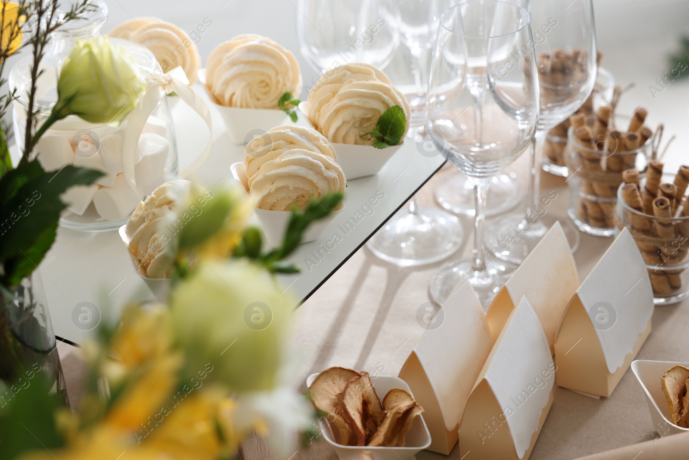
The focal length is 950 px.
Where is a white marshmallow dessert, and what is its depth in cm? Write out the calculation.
Location: (291, 168)
Opposite edges: (246, 171), (339, 165)
Size in the image = √((339 - 246)² + (171 - 165)²) = 93 px
True size ≈ 5.7 cm
Depth = focal length × true size / size in the image = 950 × 5.7 / 93 = 58.2 cm
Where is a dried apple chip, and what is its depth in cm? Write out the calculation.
Location: (330, 399)
Opposite edges: (329, 369), (339, 442)
Size in the image = √((339 - 329)² + (442 - 369)²) = 74 px
True size ≈ 4.4 cm
Depth = focal length × true size / size in the image = 950 × 4.4 / 74 = 56.5 cm
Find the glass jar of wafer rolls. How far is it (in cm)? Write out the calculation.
Location: (603, 165)
Opposite edges: (584, 230), (618, 116)
Size in the image = √((618 - 584)² + (230 - 116)²) = 119 px
True size ≈ 9.9 cm
Depth = focal length × true size / size in the image = 950 × 9.9 / 119 = 79.0 cm
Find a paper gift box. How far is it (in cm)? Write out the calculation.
Location: (448, 365)
Opposite edges: (430, 449), (467, 283)
Size in the image = √((467 - 430)² + (449 - 283)²) = 170 px
True size ≈ 10.4 cm
Depth = focal length × true size / size in the image = 950 × 10.4 / 170 = 58.1 cm
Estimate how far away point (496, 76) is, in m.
0.63
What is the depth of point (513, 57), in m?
0.62
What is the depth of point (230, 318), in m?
0.32
